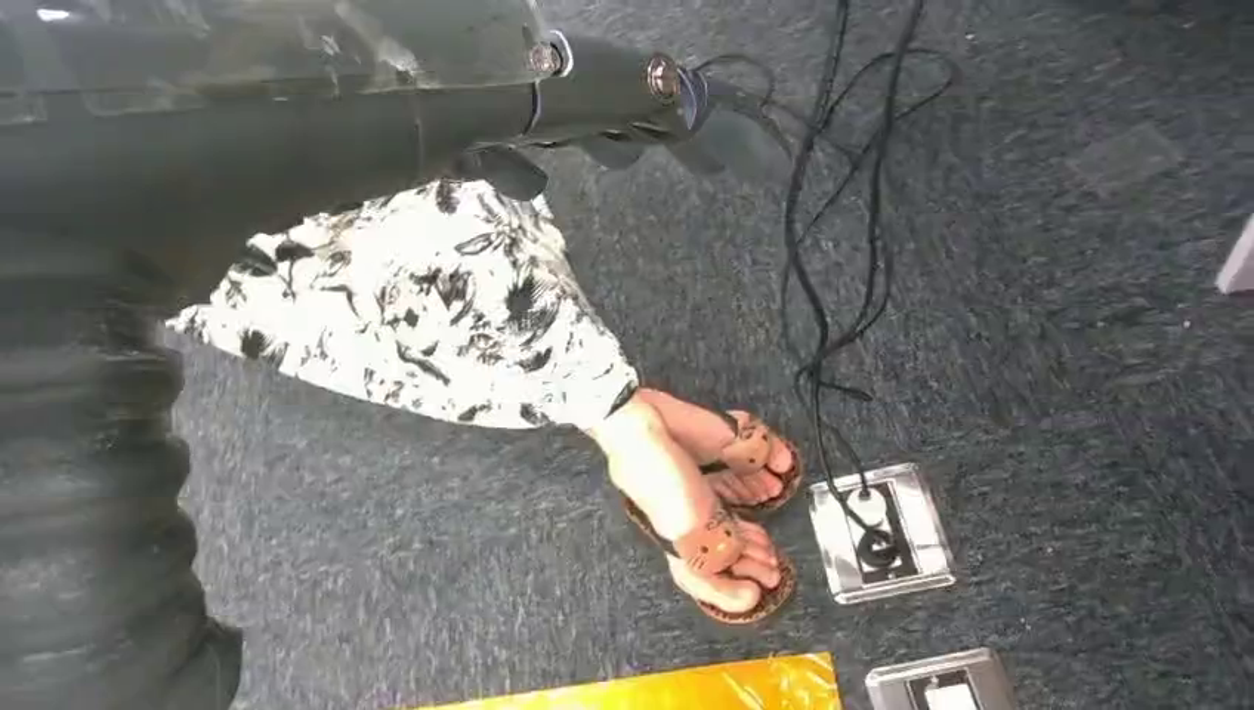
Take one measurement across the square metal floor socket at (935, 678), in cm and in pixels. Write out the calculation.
True span ≈ 12.2 cm
Opposite edges: (867, 678), (1006, 678)
Span in pixels = 1006 - 867 = 139 px
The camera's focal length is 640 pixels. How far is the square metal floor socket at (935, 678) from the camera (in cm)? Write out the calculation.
Depth = focal length * true span / span in pixels = 640 * 12.2 / 139 = 56.2 cm
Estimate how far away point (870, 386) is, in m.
0.699
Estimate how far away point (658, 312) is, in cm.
80.6
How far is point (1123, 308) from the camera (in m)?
0.651
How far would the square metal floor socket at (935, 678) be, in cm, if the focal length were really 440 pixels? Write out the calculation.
Depth = focal length * true span / span in pixels = 440 * 12.2 / 139 = 38.6 cm
